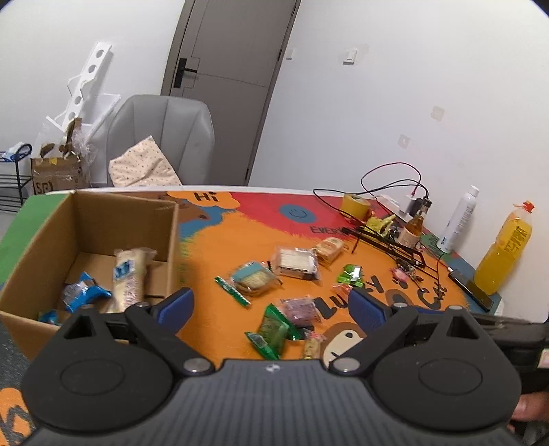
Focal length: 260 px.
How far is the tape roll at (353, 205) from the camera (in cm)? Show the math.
True size ≈ 7.8 cm
Edge pixels: (342, 200), (367, 212)
Size in the image = √((367 − 342)² + (212 − 200)²) = 28 px
Distance from the camera = focal length × true size ÷ size in the image = 260 × 7.8 ÷ 28 = 72.4 cm
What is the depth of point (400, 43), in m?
0.86
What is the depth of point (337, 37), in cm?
122.2
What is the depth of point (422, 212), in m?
0.58
